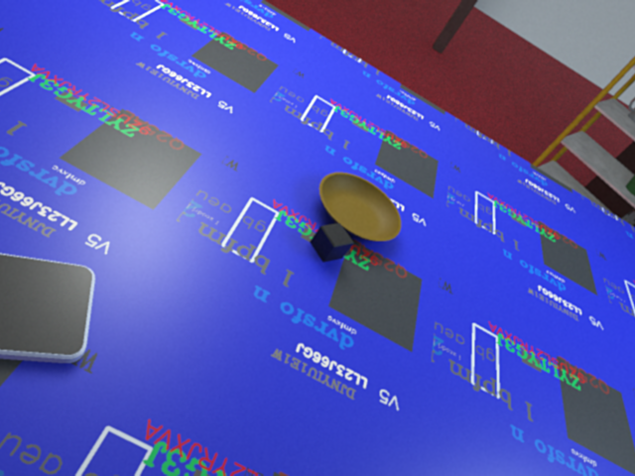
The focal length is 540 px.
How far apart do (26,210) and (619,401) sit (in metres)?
0.60

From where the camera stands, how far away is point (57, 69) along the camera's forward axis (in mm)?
513

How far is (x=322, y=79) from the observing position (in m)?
0.76

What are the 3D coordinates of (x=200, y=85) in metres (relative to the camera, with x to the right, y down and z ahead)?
(-0.132, -0.172, 0.607)

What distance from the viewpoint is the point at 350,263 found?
1.706 ft

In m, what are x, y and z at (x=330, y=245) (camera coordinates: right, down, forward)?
(0.013, 0.007, 0.489)

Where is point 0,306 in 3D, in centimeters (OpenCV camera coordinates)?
(-19.5, 4.2, 33.0)

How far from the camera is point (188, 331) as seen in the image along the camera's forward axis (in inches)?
15.27

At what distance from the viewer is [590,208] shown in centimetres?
89.1

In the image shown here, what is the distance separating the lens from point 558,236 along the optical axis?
765 millimetres

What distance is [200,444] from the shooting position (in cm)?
33.8

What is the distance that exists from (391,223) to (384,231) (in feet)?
0.05

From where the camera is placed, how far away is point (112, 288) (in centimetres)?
38.4

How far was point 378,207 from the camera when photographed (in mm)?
592
